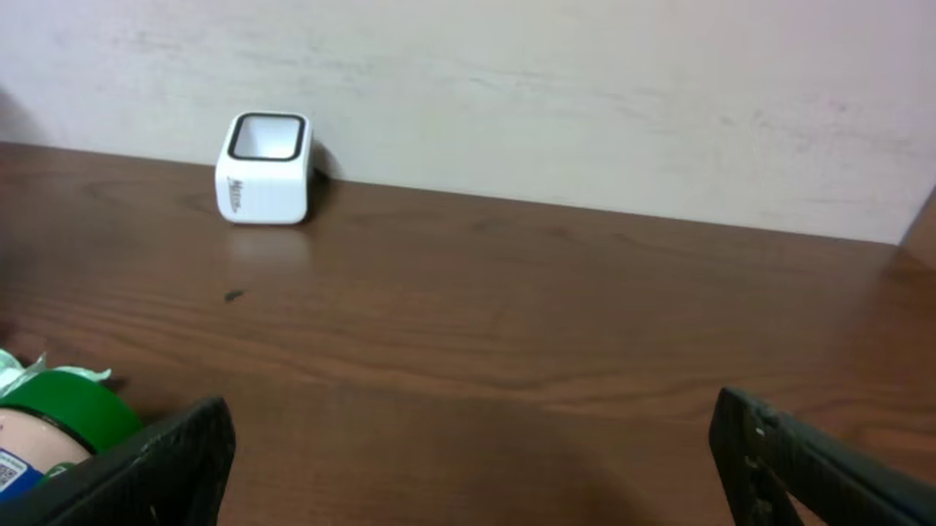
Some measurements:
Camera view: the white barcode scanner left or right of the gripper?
Left

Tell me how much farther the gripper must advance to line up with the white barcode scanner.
38.9 centimeters

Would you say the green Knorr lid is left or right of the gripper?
Left

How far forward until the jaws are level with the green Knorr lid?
9.6 centimeters

